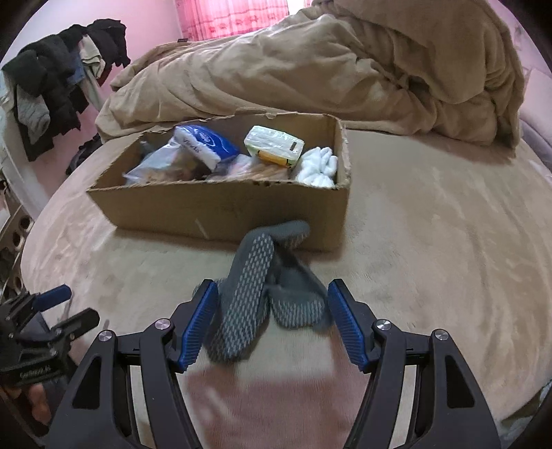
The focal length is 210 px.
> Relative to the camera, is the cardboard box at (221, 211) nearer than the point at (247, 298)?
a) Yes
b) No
b) No
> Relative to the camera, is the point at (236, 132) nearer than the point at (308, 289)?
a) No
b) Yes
a) No
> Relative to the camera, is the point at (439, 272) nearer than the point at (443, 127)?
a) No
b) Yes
b) Yes
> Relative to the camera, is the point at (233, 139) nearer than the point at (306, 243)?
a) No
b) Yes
a) No
